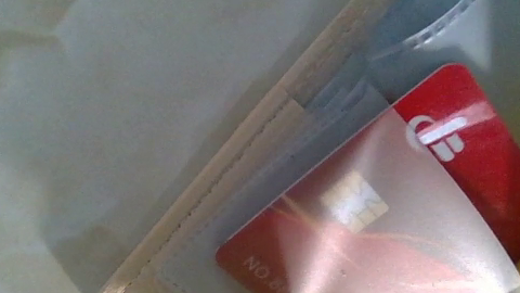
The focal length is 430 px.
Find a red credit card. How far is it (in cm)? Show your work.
Location: (450, 115)
Endpoints: (455, 181), (513, 141)
Span in pixels = sqrt((513 - 455)^2 + (181 - 141)^2) = 70 px
Physical span: about 1.3 cm
Distance from the camera = focal length * physical span / span in pixels = 430 * 1.3 / 70 = 8.0 cm
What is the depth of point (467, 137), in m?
0.08
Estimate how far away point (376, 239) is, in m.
0.09
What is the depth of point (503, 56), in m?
0.09
